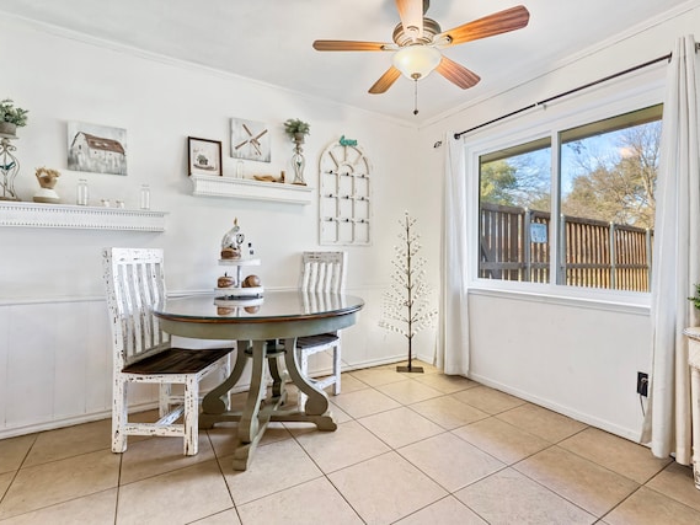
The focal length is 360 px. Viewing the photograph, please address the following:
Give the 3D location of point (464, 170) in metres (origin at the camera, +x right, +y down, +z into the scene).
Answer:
(1.03, -0.83, 3.18)

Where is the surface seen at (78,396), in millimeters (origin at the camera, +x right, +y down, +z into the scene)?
(-1736, 859, 2358)

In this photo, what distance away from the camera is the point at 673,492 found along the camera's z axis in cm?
160

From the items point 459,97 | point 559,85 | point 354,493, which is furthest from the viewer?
point 459,97

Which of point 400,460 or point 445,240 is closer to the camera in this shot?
point 400,460

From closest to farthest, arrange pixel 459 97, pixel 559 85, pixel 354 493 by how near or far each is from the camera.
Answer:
pixel 354 493
pixel 559 85
pixel 459 97

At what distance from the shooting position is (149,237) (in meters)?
2.57

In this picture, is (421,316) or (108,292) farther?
(421,316)

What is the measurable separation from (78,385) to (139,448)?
69cm

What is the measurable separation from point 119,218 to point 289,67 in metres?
1.61

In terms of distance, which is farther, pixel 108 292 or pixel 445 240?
pixel 445 240

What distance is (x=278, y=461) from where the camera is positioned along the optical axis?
1.91 metres

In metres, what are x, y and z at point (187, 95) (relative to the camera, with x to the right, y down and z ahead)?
(-1.20, -1.24, 2.70)

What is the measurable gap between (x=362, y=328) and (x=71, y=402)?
221cm

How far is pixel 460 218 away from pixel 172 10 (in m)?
2.49

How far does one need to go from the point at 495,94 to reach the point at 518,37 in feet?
2.18

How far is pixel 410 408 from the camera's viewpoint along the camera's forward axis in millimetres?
2546

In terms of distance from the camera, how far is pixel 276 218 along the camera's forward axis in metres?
3.06

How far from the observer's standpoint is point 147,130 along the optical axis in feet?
8.44

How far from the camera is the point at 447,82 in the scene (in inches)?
113

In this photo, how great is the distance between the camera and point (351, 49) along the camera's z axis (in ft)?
6.13

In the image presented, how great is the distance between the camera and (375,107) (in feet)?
11.2

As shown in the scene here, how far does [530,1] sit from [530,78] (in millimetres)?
795
